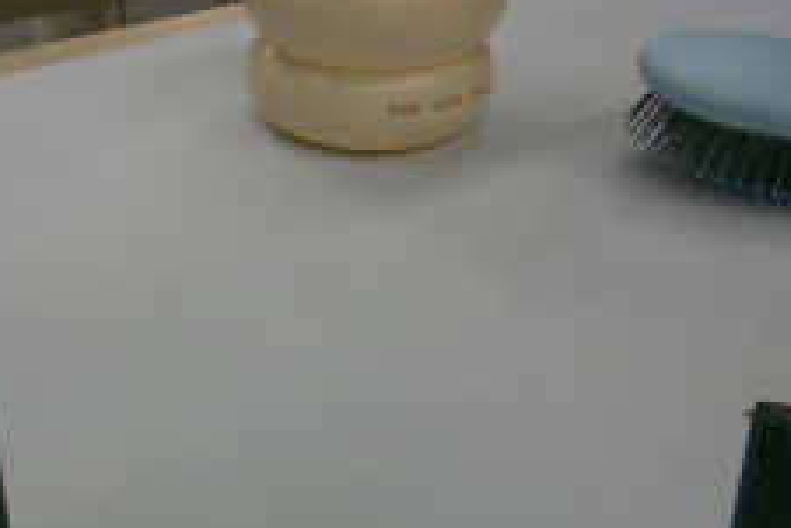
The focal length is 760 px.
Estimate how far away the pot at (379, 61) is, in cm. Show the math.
Actual size ≈ 9.4 cm
Edge pixels: (250, 54), (488, 54)
Apparent size = 488 - 250 = 238 px
Distance from the camera = focal length * actual size / apparent size = 760 * 9.4 / 238 = 30.0 cm
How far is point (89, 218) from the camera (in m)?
0.270
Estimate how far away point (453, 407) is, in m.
0.199
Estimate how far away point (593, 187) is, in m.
0.289
